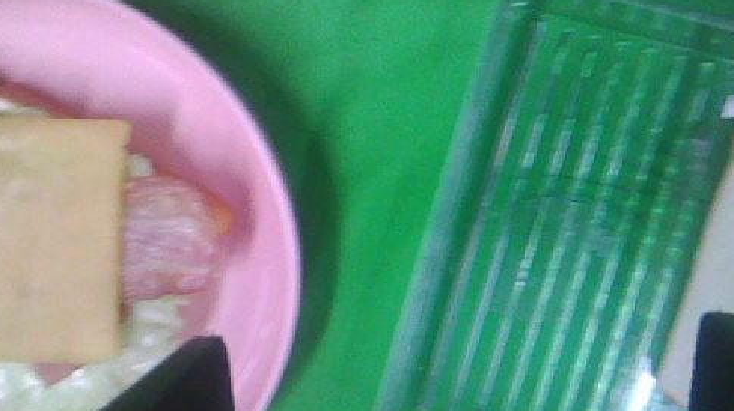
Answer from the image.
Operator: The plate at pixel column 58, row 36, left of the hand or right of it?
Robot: Aligning the TCP with the plate at pixel column 58, row 36 requires a shift to the left.
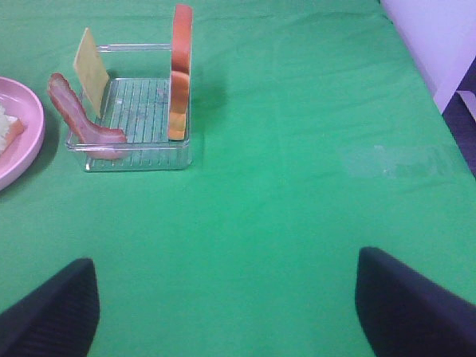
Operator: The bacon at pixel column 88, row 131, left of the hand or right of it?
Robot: Aligning the TCP with the bacon at pixel column 88, row 131 requires a shift to the left.
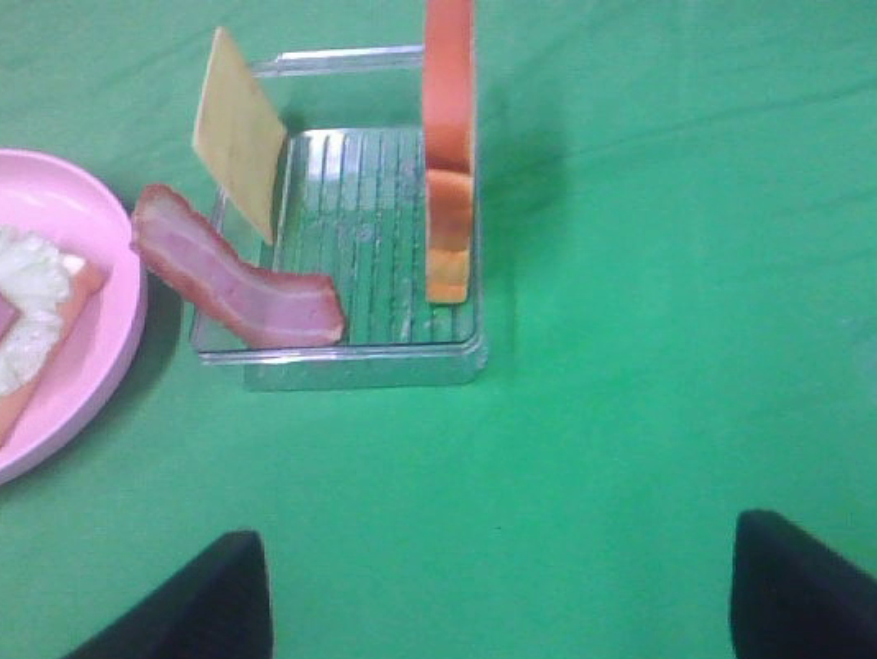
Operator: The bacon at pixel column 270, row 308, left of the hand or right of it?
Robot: Aligning the TCP with the bacon at pixel column 270, row 308 requires a shift to the left.
